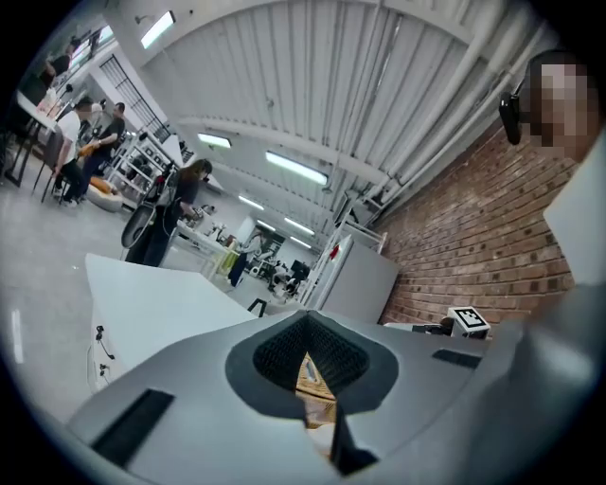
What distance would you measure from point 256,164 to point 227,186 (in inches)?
79.03

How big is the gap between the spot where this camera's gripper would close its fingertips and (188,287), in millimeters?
694

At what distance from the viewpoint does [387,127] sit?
4.352 ft

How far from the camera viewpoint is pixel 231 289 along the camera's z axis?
2.82 metres

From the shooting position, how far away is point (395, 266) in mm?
1150

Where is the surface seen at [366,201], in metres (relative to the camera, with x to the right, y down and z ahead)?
(1.053, -0.677, 2.294)

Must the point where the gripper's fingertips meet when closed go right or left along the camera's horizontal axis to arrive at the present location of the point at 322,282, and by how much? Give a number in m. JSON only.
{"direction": "right", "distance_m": 0.152}

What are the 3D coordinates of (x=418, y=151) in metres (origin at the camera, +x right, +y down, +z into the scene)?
(1.379, -1.100, 1.314)

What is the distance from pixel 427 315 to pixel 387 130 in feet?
6.48

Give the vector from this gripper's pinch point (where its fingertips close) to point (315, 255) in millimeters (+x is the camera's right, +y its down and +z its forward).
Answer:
(342, 426, 4605)

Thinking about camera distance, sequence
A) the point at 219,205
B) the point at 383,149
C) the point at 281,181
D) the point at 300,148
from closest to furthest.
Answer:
1. the point at 383,149
2. the point at 300,148
3. the point at 281,181
4. the point at 219,205

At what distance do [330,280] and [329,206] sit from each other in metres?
3.03

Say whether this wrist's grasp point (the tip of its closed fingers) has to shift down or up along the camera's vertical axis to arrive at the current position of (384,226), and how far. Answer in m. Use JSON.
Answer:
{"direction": "up", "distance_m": 0.280}

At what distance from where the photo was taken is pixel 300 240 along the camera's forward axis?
185.84 inches

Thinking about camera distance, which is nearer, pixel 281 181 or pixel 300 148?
pixel 300 148

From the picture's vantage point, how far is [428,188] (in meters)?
1.29

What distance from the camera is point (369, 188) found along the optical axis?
97.14 inches

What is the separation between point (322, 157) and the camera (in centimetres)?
208.2

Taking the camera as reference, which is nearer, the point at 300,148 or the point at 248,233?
the point at 300,148

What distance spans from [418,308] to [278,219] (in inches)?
173.68

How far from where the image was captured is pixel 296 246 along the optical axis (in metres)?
4.79

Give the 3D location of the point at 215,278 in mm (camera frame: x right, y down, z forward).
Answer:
(-1976, 841, 2805)

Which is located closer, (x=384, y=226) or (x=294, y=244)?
(x=384, y=226)

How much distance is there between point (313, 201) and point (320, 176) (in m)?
1.74

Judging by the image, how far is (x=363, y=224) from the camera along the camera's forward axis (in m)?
2.89

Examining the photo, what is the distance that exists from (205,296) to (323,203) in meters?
3.60

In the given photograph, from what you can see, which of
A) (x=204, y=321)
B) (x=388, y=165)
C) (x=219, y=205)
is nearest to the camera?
(x=204, y=321)
